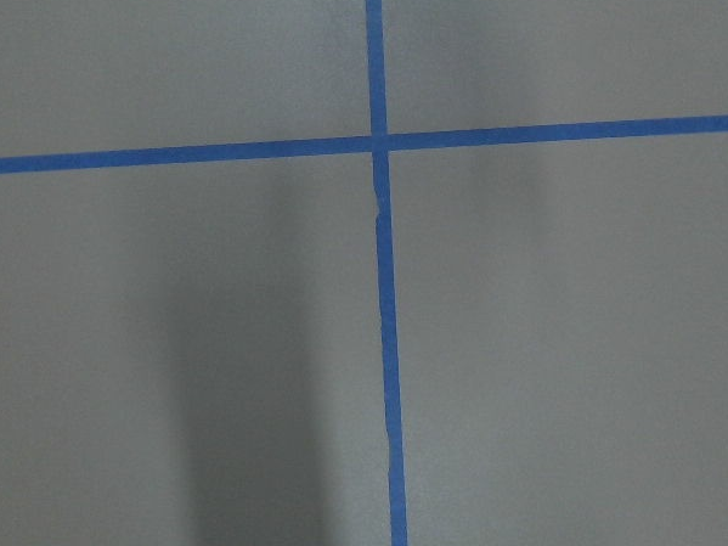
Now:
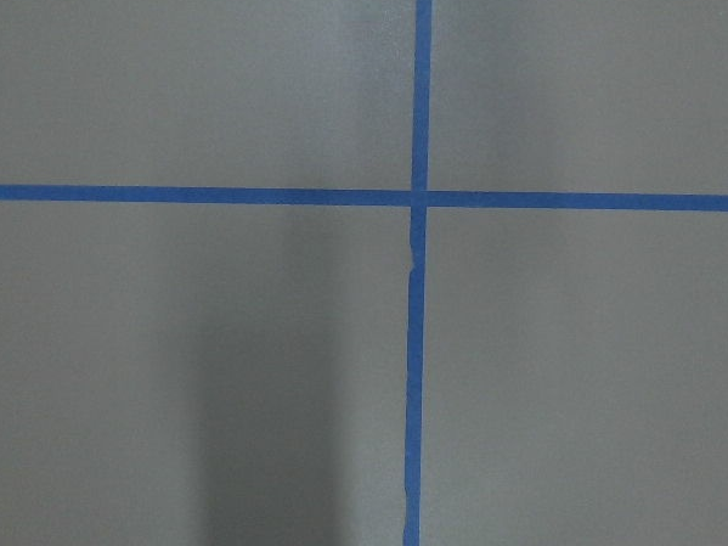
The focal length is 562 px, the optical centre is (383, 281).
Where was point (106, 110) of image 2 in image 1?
[56, 76]
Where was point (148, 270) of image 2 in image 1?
[115, 236]
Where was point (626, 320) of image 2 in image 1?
[594, 250]
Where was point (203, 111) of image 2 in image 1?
[154, 69]
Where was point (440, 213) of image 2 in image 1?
[402, 156]
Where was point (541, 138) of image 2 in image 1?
[499, 72]
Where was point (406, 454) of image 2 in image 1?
[386, 397]
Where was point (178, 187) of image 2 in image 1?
[136, 150]
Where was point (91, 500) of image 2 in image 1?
[81, 466]
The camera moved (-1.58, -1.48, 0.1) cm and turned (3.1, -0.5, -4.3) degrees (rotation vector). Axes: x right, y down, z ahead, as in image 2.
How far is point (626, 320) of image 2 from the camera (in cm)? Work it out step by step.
Same point in image 1: (594, 250)
Lens distortion: small
Without the rotation = (594, 250) rotated by (-3.1, 0.5, 4.3) degrees = (600, 296)
Disparity in x = 600 - 626 = -26 px
Pixels from centre = 600 - 383 = 217 px
Depth = (focal length * move right - pixels from centre * move ahead) / disparity = (562 * (-1.58) - 217 * 0.1) / (-26) = (-887.96 - 21.7) / (-26) = -909.66 / (-26) = 35.0 cm
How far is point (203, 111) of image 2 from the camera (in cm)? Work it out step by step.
Same point in image 1: (154, 69)
Lens distortion: small
Without the rotation = (154, 69) rotated by (-3.1, 0.5, 4.3) degrees = (179, 88)
Disparity in x = 179 - 203 = -24 px
Pixels from centre = 179 - 383 = -204 px
Depth = (focal length * move right - pixels from centre * move ahead) / disparity = (562 * (-1.58) - (-204) * 0.1) / (-24) = (-887.96 - (-20.4)) / (-24) = -867.56 / (-24) = 36.1 cm
